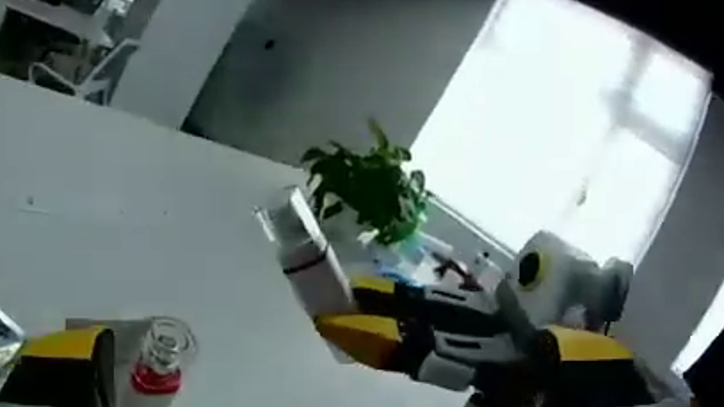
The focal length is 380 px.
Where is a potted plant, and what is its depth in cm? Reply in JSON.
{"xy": [365, 192], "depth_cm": 104.8}
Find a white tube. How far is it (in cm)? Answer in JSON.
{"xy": [306, 258], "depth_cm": 20.3}
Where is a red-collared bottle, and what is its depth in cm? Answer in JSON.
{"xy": [159, 365], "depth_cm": 21.9}
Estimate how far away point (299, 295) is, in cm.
20.9
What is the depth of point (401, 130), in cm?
271.6
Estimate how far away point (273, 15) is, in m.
3.688
